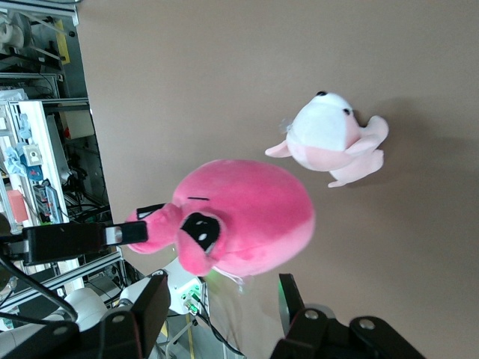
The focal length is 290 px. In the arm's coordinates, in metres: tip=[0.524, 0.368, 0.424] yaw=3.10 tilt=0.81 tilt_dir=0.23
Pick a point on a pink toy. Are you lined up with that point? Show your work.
Pink toy: pixel (326, 140)
Spot straight below the gripper: (424, 158)
Error right in the image ≈ -0.086 m
Error up in the image ≈ 0.038 m
Image right, in the arm's axes = (cos(yaw), sin(yaw)) = (cos(3.10), sin(3.10)) = (-0.999, 0.042)
Image up, in the arm's axes = (-sin(yaw), cos(yaw)) = (-0.042, -0.999)
Move = error right * image right + error up * image up = -0.086 * (-0.999, 0.042) + 0.038 * (-0.042, -0.999) = (0.084, -0.042) m
Goal = tip + move = (0.524, 0.368) + (0.084, -0.042) = (0.608, 0.326) m
Distance to move = sqrt(0.084^2 + (-0.042)^2) = 0.094 m
Lined up (within 0.02 m)? 0.094 >= 0.02, so no
